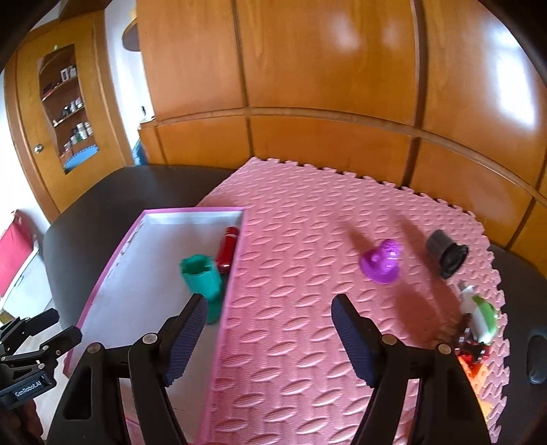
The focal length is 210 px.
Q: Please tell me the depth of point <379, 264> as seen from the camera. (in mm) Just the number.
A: 230
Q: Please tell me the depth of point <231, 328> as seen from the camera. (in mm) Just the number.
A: 209
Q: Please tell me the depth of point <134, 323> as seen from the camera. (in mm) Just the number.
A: 204
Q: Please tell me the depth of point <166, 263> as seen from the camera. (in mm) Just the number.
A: 273
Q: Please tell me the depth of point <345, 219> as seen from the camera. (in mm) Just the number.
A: 321
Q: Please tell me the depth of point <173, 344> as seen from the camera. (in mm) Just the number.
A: 70
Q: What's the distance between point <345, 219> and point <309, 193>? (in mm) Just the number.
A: 93
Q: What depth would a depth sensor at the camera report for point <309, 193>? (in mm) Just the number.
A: 380
